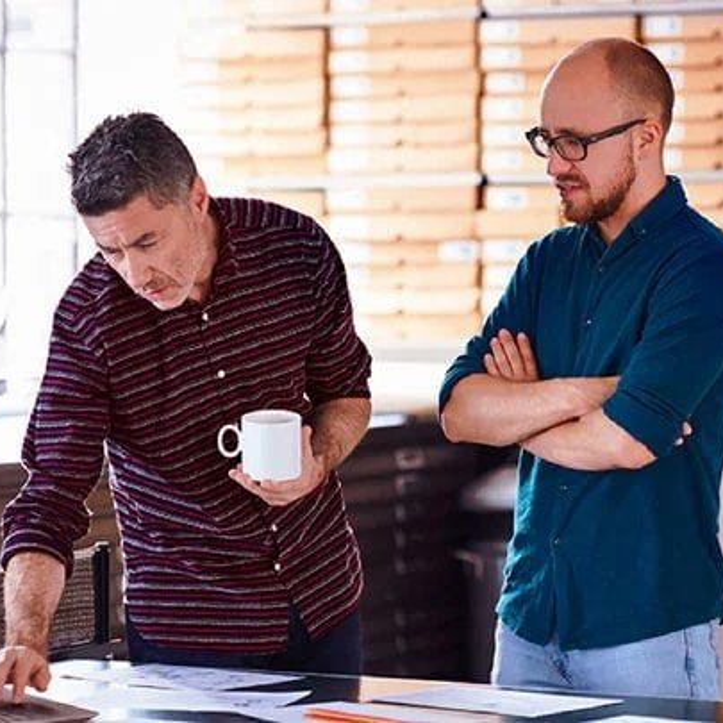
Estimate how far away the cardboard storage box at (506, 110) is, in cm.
695.7
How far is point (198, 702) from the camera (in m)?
3.258
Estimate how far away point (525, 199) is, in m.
6.988
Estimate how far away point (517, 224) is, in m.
6.988
